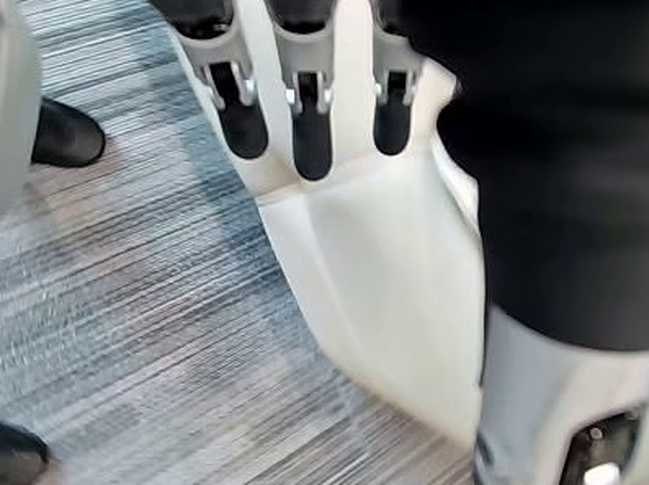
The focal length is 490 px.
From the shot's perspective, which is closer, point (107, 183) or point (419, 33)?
point (419, 33)

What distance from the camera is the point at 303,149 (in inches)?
7.56

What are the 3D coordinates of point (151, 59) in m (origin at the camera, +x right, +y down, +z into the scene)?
(-0.203, -0.216, 0.609)

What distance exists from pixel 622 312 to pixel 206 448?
613mm

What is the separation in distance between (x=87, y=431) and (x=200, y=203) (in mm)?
286

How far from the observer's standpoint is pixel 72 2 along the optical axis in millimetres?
584

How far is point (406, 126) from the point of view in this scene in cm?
16.7

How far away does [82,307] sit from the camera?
0.58m

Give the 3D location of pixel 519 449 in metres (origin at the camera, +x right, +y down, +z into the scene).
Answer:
(0.031, 0.033, 0.076)

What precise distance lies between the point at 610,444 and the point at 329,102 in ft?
0.45

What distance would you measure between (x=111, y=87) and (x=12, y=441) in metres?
0.40

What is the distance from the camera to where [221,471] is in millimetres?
599

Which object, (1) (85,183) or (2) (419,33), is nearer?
(2) (419,33)

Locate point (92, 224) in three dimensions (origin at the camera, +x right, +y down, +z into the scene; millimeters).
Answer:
(-260, -20, 582)

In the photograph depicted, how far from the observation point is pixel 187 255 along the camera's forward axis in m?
0.61

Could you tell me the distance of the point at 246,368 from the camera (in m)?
0.62

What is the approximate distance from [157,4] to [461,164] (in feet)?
0.22

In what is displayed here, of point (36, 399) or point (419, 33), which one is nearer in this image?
point (419, 33)

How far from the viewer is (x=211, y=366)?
60.7 cm

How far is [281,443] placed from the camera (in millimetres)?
620

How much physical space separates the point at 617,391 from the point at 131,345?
590 millimetres
